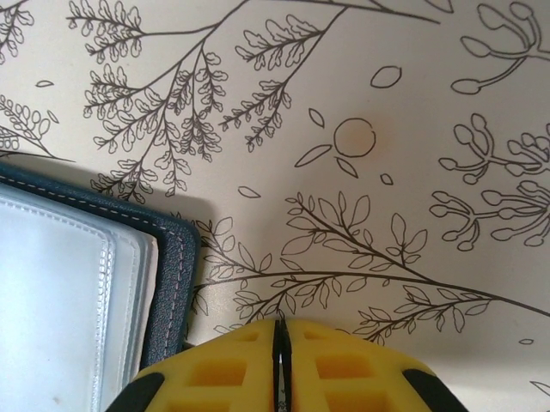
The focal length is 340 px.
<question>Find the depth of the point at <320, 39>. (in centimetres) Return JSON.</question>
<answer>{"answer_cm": 6.9}</answer>
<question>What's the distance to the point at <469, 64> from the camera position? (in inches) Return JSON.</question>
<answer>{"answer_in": 2.6}</answer>
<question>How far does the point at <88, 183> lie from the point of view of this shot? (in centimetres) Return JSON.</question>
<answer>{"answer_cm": 9.0}</answer>
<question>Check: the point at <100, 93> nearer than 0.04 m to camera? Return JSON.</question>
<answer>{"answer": false}</answer>
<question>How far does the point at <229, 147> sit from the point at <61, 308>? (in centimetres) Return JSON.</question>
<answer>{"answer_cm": 6.6}</answer>
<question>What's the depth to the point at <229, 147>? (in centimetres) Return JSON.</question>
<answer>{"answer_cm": 8.0}</answer>
